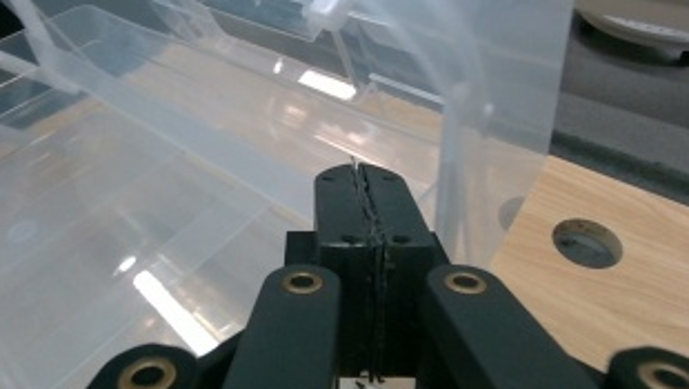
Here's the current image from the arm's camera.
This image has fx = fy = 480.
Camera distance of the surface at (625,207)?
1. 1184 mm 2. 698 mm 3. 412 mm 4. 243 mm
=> 3
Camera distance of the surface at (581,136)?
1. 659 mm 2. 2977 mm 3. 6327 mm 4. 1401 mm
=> 4
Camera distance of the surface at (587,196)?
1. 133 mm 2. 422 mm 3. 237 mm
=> 2
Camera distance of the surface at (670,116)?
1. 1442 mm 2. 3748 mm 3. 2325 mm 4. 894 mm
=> 1
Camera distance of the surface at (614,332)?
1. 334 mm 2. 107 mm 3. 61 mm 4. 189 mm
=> 1
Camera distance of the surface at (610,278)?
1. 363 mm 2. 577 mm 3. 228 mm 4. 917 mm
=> 1
